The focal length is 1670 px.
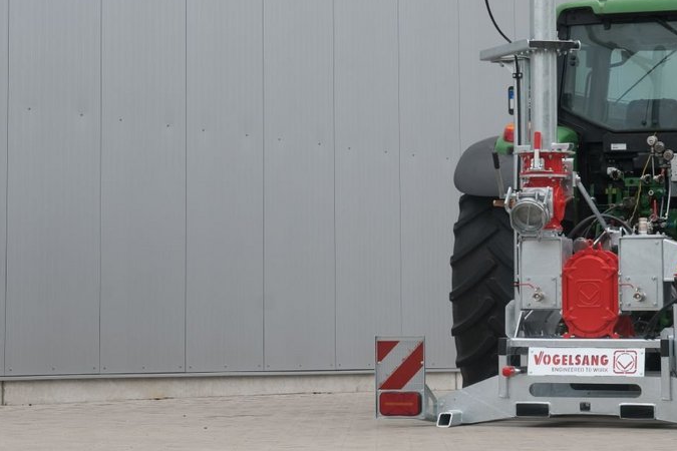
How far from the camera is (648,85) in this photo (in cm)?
1091

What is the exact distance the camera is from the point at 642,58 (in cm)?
1097

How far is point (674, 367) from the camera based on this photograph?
9.45 meters

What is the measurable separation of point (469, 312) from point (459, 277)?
8.8 inches

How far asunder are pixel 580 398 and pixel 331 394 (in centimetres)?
550

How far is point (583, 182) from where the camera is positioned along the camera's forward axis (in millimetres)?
10868

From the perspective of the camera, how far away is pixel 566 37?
1118 centimetres

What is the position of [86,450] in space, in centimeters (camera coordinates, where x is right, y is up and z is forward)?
(-124, -111, 837)

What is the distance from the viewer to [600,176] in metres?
10.9

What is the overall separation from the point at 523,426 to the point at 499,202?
4.36 feet

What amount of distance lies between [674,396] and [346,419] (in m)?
2.46

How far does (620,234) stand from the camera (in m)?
10.0

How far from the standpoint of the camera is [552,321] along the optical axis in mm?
9970

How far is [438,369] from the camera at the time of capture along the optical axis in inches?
640

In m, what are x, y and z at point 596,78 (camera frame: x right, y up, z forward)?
(1.71, 0.97, 11.01)

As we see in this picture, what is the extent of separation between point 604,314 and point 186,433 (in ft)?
8.15

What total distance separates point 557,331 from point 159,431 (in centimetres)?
240

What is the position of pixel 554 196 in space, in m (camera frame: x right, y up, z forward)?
(1.26, 0.17, 9.73)
